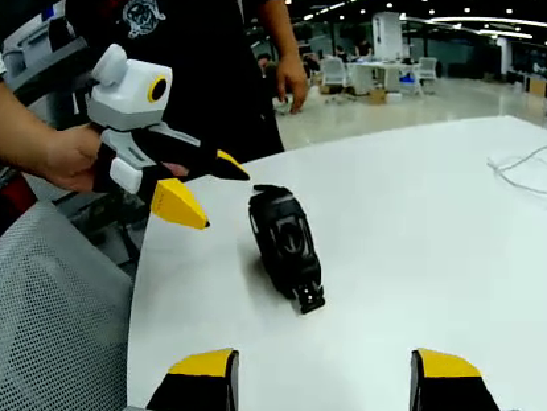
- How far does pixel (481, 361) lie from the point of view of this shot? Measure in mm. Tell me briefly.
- 142mm, roughly.
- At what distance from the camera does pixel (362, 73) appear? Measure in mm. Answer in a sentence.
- Pixel (362, 73) sits about 4049mm away.
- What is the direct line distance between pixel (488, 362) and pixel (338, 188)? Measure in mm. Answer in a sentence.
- It's about 307mm.
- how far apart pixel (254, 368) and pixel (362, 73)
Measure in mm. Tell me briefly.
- Around 4707mm, point to point.
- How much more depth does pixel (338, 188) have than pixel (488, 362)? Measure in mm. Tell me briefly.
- 264mm behind.
